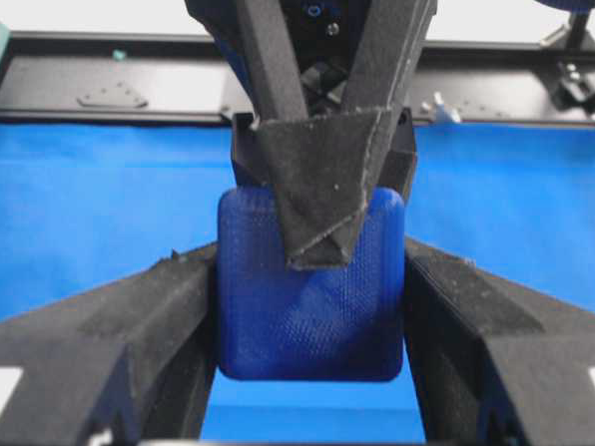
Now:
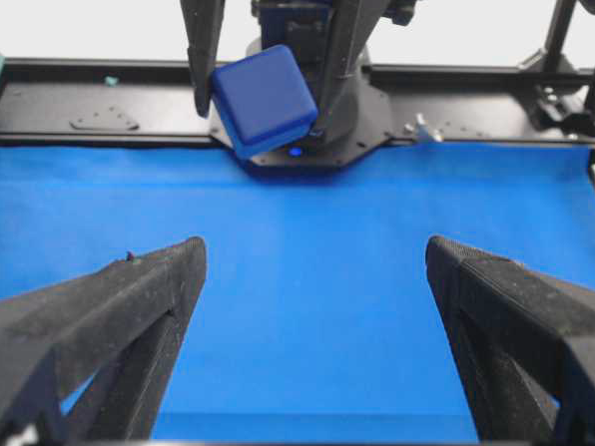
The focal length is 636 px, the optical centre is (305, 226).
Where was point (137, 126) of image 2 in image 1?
[145, 103]
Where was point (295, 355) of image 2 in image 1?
hidden
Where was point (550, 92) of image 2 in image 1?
[573, 69]
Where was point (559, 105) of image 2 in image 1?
[582, 83]
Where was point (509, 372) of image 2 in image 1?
on the gripper
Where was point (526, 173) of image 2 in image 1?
[547, 156]
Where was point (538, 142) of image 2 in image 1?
[560, 123]
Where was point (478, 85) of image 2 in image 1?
[498, 62]
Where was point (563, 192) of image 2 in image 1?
[585, 176]
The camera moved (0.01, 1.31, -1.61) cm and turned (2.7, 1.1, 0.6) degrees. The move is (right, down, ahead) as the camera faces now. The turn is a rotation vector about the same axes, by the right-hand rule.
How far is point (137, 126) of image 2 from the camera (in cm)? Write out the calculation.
In image 1: (145, 103)
Lens distortion: small
With the camera's turn undone = (145, 103) rotated by (-2.7, -1.1, -0.6) degrees = (132, 135)
Disparity in y = 135 − 126 = 9 px, too small to triangulate
Depth ≈ 72.2 cm
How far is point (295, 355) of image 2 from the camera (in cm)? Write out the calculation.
In image 1: hidden, so can't triangulate
Depth ≈ 49.6 cm
